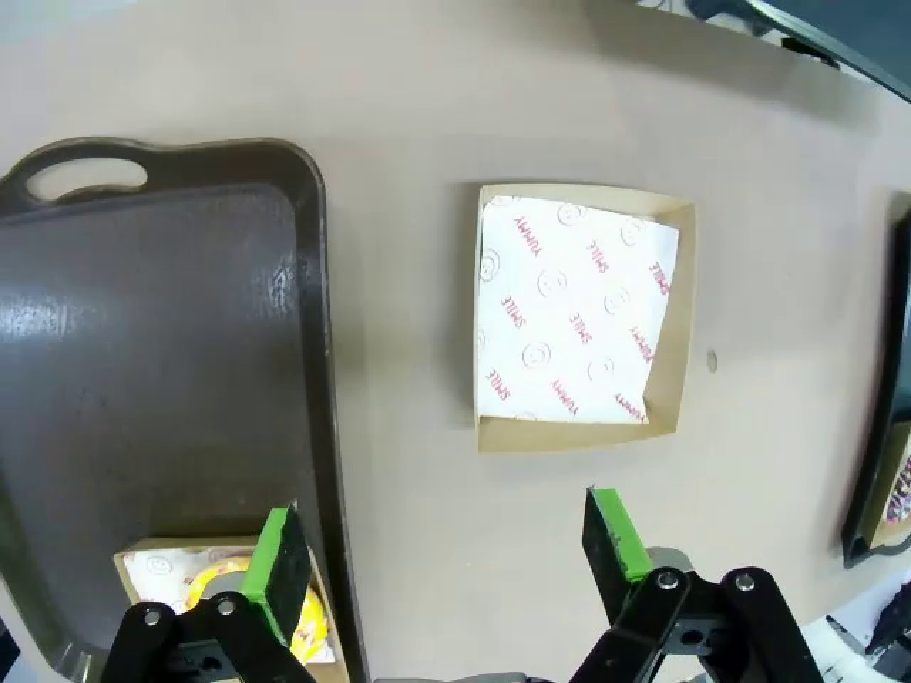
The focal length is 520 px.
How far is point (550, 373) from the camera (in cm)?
30.7
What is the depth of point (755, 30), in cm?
28.1
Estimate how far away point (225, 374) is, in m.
0.270
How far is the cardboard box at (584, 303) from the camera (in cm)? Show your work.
Physical size ≈ 15.6 cm
Endpoints: (582, 447), (586, 185)
Size in pixels = √((586 − 582)² + (447 − 185)²) = 262 px
Depth = focal length × physical size ÷ size in pixels = 520 × 15.6 ÷ 262 = 31.0 cm
